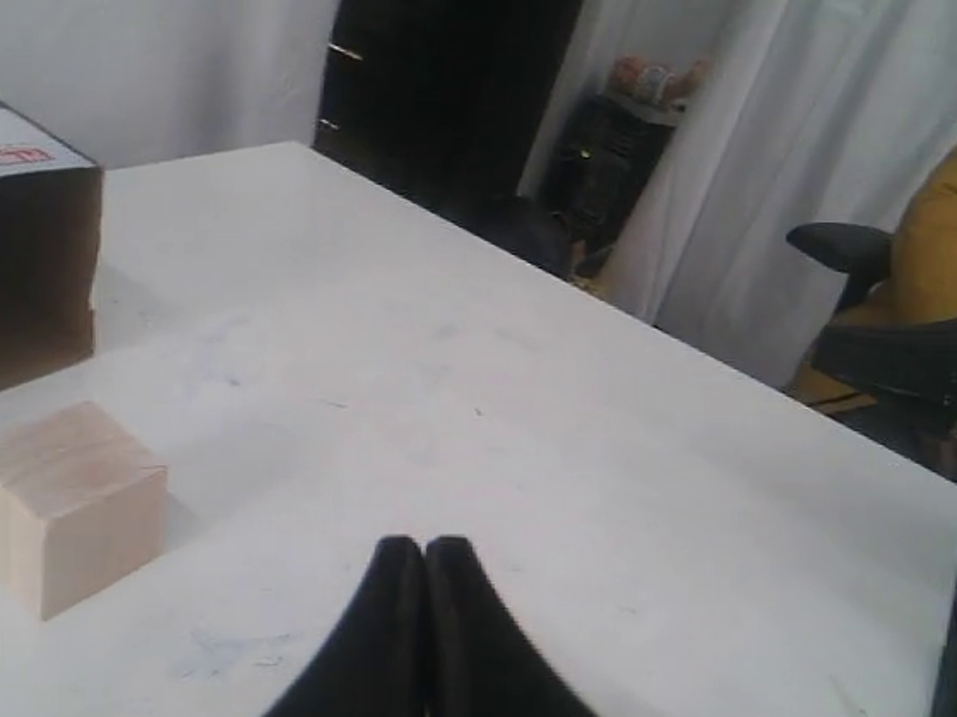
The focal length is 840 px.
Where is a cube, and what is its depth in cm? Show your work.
Location: (67, 491)
Endpoints: (25, 427), (112, 582)
Size in the image = sqrt((112 - 25)^2 + (582 - 427)^2) = 178 px
True size ≈ 8.2 cm
Distance = focal length * true size / size in the image = 840 * 8.2 / 178 = 38.7 cm
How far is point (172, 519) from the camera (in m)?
0.443
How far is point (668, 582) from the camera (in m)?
0.490
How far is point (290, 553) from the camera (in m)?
0.441
